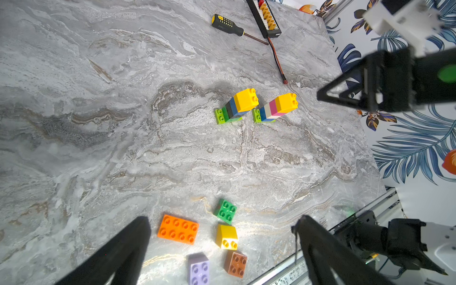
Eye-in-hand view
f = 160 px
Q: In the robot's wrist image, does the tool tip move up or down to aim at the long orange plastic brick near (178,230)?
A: Down
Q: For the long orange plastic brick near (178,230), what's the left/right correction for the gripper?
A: 0.078 metres to the left
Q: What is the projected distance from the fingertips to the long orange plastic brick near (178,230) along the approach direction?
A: Around 0.109 metres
